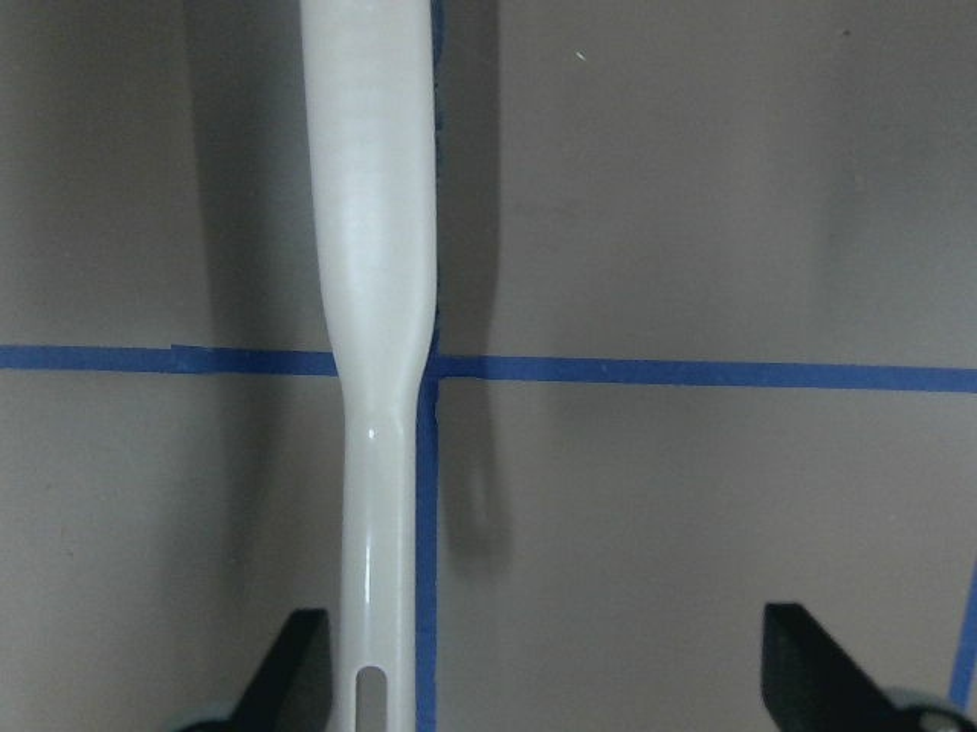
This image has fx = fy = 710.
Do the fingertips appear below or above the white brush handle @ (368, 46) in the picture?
In the picture, the fingertips are below the white brush handle @ (368, 46).
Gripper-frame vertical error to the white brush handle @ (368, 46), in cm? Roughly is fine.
Go 15 cm up.
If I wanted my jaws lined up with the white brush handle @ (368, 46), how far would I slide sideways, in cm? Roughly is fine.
About 5 cm left.
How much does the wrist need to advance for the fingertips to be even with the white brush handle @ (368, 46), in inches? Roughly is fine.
Approximately 2 in.
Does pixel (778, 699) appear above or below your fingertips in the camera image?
In the camera image, pixel (778, 699) is below the fingertips.
